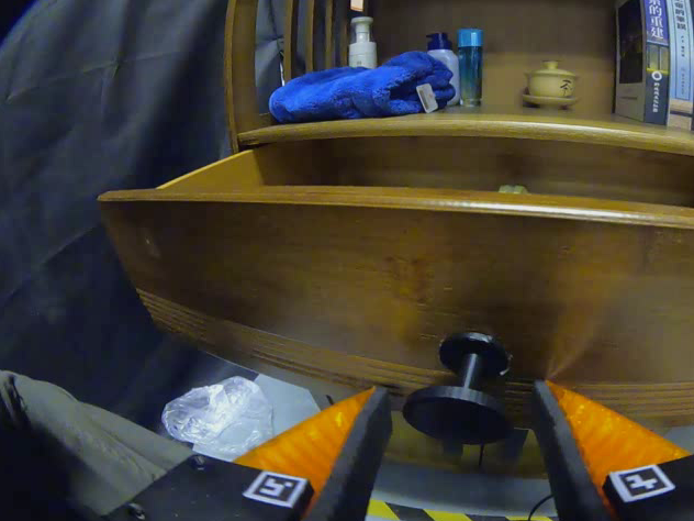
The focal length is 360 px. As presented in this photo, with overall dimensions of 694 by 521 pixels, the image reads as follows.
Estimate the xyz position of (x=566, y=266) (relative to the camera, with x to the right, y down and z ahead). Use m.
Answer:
(0.070, 0.003, 0.101)

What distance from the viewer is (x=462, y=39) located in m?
0.42

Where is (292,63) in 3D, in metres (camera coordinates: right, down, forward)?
(-0.093, -0.283, 0.399)

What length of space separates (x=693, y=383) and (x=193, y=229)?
0.866 feet

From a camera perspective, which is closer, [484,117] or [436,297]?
[436,297]

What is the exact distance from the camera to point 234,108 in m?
0.35

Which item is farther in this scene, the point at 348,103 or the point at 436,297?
the point at 348,103

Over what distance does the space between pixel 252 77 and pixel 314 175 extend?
0.16 m

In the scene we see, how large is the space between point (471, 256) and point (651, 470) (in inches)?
3.73

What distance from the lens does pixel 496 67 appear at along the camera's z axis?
1.629 feet

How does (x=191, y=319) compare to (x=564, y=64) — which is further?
(x=564, y=64)

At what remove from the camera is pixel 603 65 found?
397mm

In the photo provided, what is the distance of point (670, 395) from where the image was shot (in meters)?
0.10

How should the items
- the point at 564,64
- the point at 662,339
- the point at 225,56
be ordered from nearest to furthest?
the point at 662,339 < the point at 225,56 < the point at 564,64

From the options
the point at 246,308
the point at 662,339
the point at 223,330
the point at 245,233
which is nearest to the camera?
the point at 662,339

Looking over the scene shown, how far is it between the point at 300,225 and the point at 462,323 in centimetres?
7.8

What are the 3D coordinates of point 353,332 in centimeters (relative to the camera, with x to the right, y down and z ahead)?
(0.2, 3.8, 16.6)

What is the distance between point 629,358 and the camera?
10.8 cm

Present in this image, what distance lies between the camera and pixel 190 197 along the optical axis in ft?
0.56

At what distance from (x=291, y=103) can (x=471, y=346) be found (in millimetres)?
343

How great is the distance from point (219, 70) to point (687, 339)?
1296mm

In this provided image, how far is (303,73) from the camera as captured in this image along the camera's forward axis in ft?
1.42

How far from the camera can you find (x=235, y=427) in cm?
95.5
